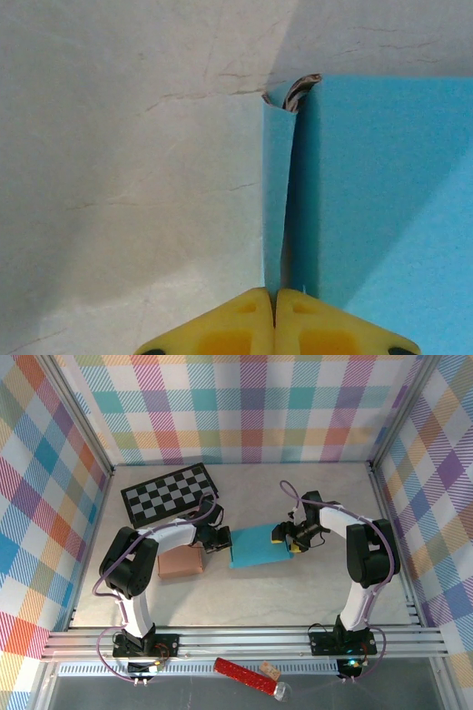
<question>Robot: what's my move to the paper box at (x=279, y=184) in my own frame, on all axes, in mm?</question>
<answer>right: 1 / up: 29 / forward: 15</answer>
